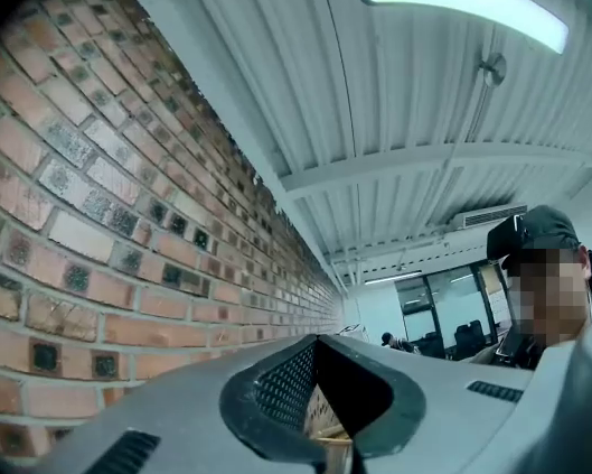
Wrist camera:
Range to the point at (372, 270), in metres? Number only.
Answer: 3.842
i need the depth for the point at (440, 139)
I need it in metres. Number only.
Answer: 1.025
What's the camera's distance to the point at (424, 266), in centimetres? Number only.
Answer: 353.1
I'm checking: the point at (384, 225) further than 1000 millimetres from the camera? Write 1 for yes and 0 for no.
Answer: 1
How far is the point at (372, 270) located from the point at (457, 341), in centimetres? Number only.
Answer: 293.3
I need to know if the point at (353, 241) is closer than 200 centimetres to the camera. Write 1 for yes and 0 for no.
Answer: 0
